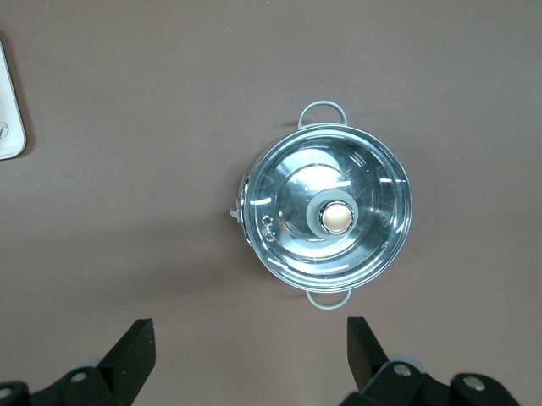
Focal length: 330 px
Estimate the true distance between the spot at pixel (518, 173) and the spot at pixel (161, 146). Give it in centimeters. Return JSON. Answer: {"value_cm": 65.3}
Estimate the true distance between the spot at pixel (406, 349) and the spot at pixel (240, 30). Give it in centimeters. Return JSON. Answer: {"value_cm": 66.4}
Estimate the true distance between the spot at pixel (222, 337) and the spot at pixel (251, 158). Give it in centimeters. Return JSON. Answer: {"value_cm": 33.7}
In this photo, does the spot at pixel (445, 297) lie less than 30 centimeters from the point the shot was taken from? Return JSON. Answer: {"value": false}
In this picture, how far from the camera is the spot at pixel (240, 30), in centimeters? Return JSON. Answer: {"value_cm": 55.6}
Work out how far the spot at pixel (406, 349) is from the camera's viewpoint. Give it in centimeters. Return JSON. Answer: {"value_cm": 63.0}
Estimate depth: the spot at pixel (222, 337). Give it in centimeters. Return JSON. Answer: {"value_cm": 61.4}
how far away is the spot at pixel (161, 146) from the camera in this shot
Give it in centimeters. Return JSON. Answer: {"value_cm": 57.3}
